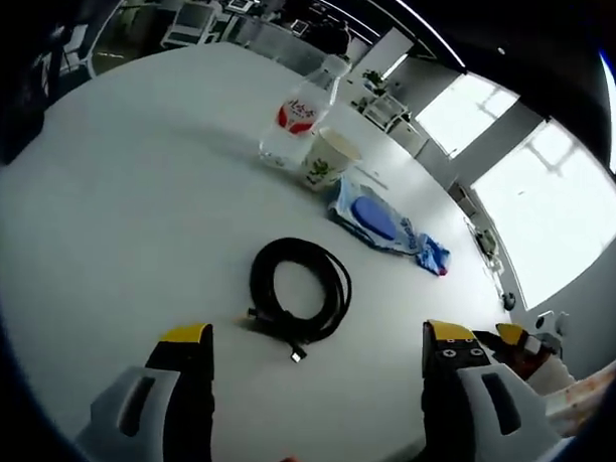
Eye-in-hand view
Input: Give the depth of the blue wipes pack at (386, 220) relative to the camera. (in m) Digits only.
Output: 0.377
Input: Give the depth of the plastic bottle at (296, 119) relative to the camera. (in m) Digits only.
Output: 0.233
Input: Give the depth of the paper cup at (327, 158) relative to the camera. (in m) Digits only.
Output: 0.265
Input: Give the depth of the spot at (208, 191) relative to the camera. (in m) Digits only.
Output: 0.215
